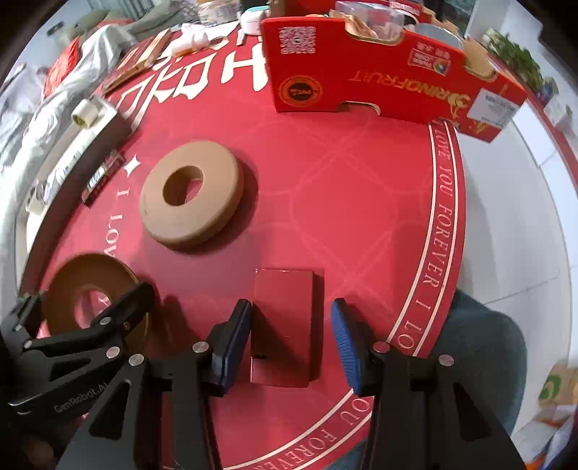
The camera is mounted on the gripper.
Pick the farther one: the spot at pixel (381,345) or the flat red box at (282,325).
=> The flat red box at (282,325).
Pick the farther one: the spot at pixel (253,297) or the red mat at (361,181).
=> The red mat at (361,181).
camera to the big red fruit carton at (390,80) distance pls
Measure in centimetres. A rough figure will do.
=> 12 cm.
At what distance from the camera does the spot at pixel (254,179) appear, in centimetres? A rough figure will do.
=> 15 cm.
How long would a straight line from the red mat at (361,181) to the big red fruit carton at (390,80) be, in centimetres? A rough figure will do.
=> 9 cm.
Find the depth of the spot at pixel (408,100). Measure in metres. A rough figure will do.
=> 0.14 m.
